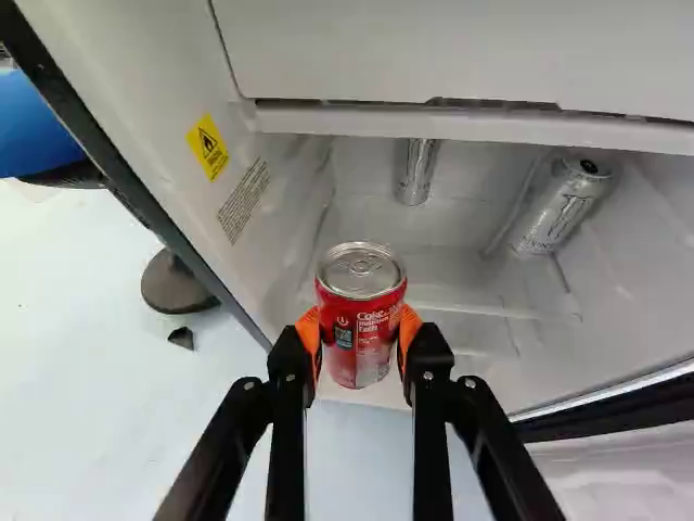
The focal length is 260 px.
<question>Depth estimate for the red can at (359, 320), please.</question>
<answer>Roughly 5.8 inches from the viewpoint.</answer>
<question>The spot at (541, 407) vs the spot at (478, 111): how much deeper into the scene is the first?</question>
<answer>Around 10.3 inches deeper.</answer>
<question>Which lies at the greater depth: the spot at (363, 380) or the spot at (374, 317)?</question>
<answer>Probably the spot at (363, 380).</answer>
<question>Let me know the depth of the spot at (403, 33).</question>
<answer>5.3 inches, roughly.</answer>
